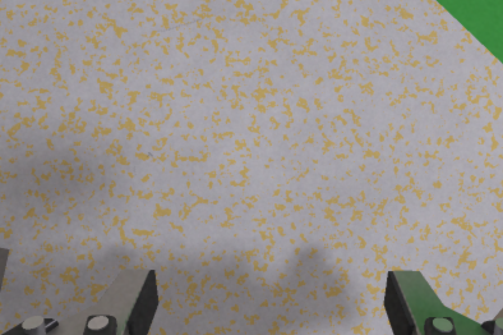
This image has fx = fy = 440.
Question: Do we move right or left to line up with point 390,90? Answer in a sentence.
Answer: In this image, point 390,90 sits on the gripper's right.

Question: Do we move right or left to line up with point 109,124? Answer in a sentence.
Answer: In this image, point 109,124 sits on the gripper's left.

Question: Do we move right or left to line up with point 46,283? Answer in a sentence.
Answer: In this image, point 46,283 sits on the gripper's left.

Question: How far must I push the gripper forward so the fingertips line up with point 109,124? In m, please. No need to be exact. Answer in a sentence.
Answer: Along where the gripper points, the separation between its tips and point 109,124 is 0.07 meters.

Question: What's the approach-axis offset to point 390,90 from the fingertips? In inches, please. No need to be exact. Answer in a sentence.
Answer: Point 390,90 lies ahead of the gripper tips, along the gripper axis, by 3 inches.

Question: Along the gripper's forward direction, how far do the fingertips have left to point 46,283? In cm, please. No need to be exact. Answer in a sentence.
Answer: To be level with point 46,283, the gripper must still advance 4 centimeters.

